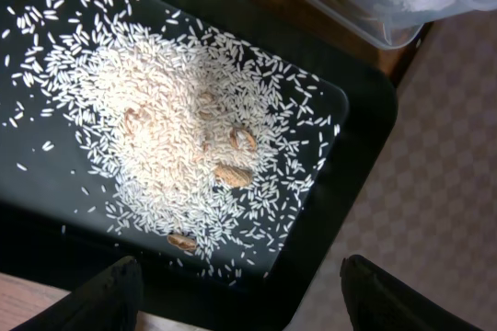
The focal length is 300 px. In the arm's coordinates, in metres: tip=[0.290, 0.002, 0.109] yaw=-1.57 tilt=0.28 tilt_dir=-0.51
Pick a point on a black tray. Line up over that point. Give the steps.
Black tray: at (5, 239)
Spot straight below the gripper: (215, 180)
Gap right in the image ≈ -0.131 m
Gap up in the image ≈ -0.031 m
Image right, in the arm's axes = (cos(yaw), sin(yaw)) = (cos(-1.57), sin(-1.57)) = (0.001, -1.000)
Image up, in the arm's axes = (-sin(yaw), cos(yaw)) = (1.000, 0.001)
Move = gap right × image right + gap up × image up = -0.131 × (0.001, -1.000) + (-0.031) × (1.000, 0.001) = (-0.031, 0.131) m
Target = tip + move = (0.290, 0.002) + (-0.031, 0.131) = (0.259, 0.133) m
Distance to move = √((-0.031)² + 0.131²) = 0.135 m
Lined up to begin with (within 0.02 m)? 0.135 ≥ 0.02, so no
